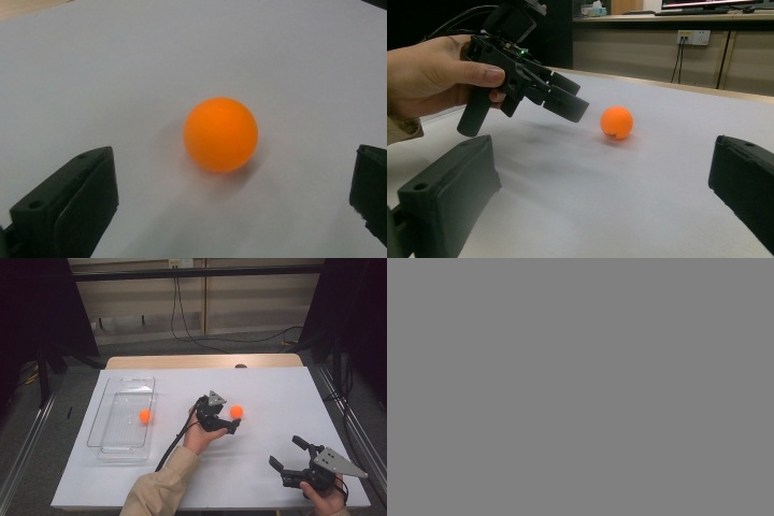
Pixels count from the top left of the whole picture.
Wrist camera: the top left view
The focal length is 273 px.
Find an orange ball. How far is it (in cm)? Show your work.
Location: (221, 134)
Edges: (221, 97), (221, 173)
Span in pixels = 173 - 97 = 76 px
Real span ≈ 3.9 cm
Depth = focal length × real span / span in pixels = 273 × 3.9 / 76 = 14.0 cm
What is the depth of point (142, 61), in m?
0.21
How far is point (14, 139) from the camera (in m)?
0.16
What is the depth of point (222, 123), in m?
0.13
